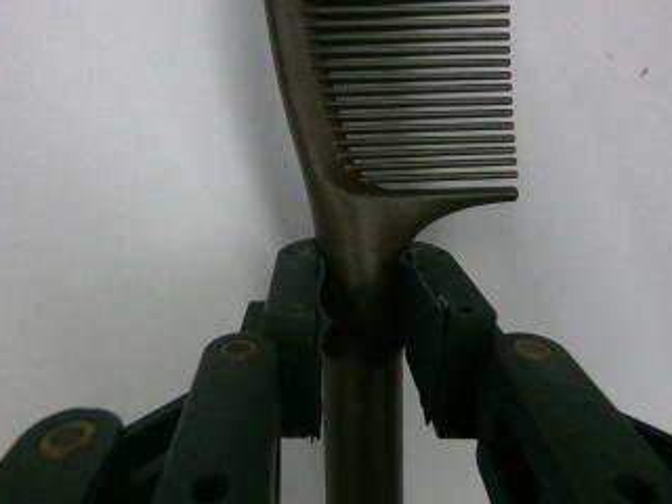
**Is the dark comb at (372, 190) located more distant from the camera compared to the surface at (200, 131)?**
nope

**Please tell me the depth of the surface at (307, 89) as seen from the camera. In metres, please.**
0.089

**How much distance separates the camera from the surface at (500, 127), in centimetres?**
9.6

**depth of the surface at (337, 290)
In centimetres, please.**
9.1

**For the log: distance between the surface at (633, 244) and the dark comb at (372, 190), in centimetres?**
9.5

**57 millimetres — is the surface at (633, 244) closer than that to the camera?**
nope

